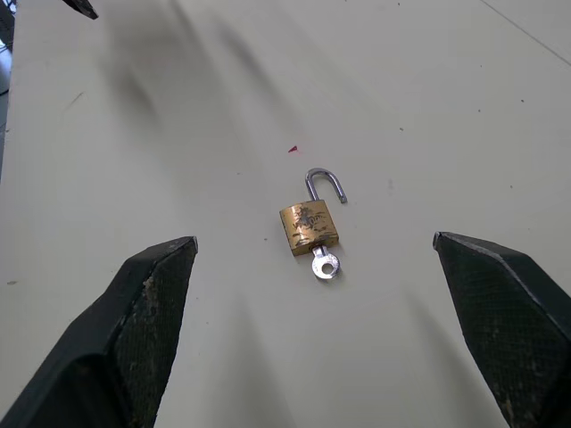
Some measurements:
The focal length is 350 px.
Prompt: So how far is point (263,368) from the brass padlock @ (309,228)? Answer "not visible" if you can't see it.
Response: Best guess: 7 cm.

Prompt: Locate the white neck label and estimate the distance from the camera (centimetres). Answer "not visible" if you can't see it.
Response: not visible

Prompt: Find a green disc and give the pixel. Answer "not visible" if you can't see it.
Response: not visible

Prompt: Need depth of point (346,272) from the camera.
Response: I'd estimate 18 cm.

